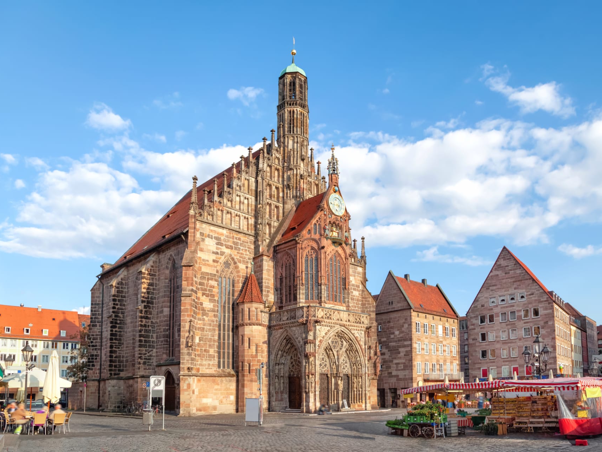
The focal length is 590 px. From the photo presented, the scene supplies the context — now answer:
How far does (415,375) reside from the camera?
173 ft

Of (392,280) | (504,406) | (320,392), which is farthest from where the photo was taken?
(392,280)

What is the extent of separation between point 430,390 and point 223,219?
63.5 feet

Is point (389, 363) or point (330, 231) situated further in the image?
point (389, 363)

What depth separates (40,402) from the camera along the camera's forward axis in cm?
3286

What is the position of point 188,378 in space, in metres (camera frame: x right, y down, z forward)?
(-6.74, 9.13, 35.28)

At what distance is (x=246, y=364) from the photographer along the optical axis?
124 feet

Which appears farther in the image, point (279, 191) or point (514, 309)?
point (514, 309)

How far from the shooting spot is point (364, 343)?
136 ft

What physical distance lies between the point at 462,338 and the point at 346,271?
117 feet

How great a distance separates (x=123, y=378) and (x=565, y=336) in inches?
1744

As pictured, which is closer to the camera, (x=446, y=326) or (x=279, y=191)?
(x=279, y=191)

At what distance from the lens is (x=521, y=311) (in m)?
58.0

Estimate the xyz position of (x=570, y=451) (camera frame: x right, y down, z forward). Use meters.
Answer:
(7.70, 6.44, 16.63)

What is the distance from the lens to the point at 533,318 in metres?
56.7

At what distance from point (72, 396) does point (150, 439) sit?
33.8 meters

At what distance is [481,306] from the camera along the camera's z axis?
6165cm

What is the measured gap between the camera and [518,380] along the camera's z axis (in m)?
22.7

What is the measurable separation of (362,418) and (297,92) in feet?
87.9

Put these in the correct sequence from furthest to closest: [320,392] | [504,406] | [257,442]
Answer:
[320,392]
[504,406]
[257,442]

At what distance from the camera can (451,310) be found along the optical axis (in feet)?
204

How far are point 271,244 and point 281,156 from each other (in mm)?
7676

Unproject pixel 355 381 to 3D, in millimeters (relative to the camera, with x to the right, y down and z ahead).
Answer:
(3797, 10858, 40859)
